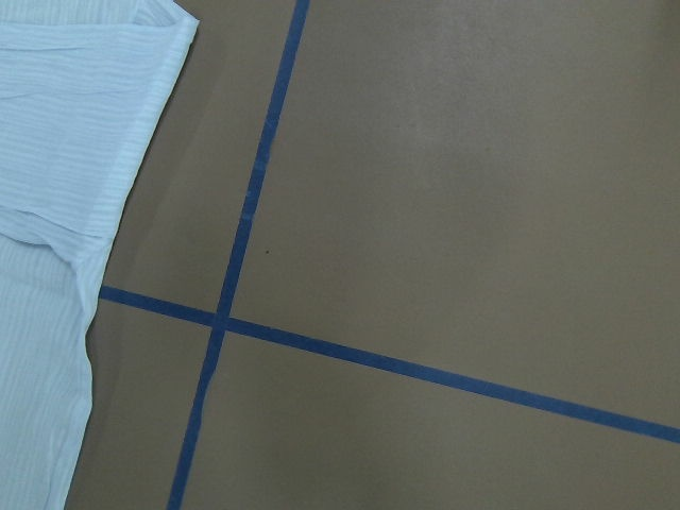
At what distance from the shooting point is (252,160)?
1.167 feet

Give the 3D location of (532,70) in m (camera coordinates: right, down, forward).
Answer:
(0.136, -0.130, 0.349)

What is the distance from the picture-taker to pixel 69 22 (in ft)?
1.192

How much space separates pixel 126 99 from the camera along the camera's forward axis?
1.151ft

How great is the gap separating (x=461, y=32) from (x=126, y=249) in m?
0.288

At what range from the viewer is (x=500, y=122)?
349mm

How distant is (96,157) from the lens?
1.148ft

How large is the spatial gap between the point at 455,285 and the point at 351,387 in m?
0.103

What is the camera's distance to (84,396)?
1.151ft

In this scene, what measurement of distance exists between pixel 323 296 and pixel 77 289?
17.8cm

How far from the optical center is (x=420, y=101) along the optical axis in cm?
35.2

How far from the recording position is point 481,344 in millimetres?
345

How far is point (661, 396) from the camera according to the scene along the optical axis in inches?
13.35

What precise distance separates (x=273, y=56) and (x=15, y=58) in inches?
7.63

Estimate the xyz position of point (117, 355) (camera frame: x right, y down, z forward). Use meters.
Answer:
(-0.162, 0.074, 0.355)

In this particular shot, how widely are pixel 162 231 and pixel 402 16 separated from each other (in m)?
0.233

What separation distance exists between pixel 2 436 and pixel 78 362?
3.13 inches

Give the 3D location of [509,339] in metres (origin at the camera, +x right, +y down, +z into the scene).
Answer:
(0.118, 0.060, 0.344)
